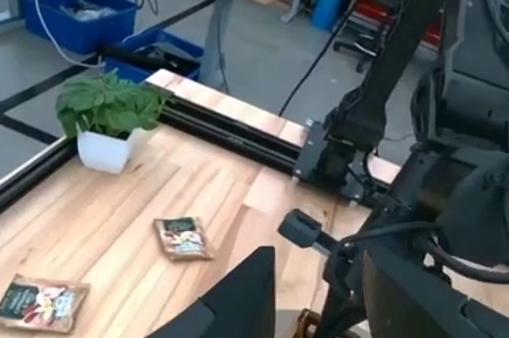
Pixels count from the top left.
### What planar nudge makes the fingers point straight at the dark tea packet at (39, 306) (inches)? Answer in a sentence.
It needs 10.0 inches left and 7.7 inches down.

### Compute the distance along the gripper's forward axis from the finger tips to the dark tea packet at (39, 306). Use inches. Tell me briefly.
10.4 inches ahead.

